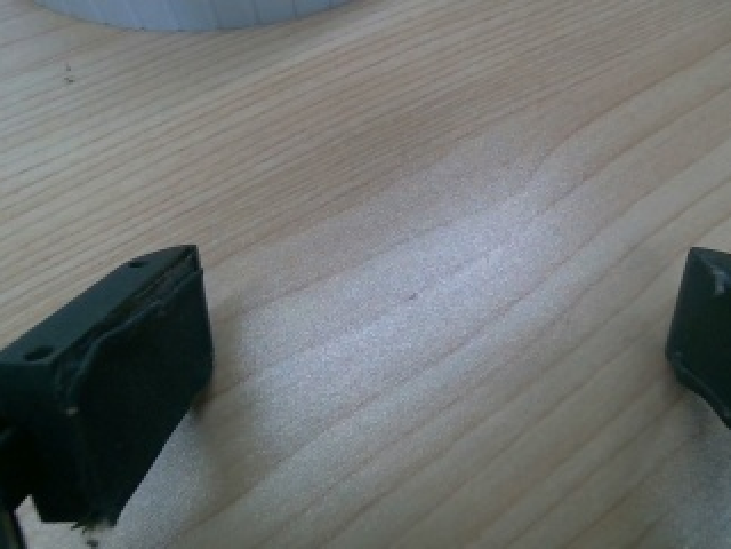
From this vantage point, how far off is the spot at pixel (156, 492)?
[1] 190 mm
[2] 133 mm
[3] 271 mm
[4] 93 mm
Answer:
[4] 93 mm
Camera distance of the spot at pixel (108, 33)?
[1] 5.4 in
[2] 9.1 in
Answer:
[1] 5.4 in
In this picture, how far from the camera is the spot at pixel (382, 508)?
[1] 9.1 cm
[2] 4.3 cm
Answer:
[1] 9.1 cm
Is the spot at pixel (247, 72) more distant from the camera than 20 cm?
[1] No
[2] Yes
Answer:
[1] No
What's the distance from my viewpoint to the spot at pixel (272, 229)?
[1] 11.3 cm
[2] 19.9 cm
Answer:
[1] 11.3 cm
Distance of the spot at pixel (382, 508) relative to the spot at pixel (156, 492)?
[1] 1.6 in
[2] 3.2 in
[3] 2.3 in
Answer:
[1] 1.6 in
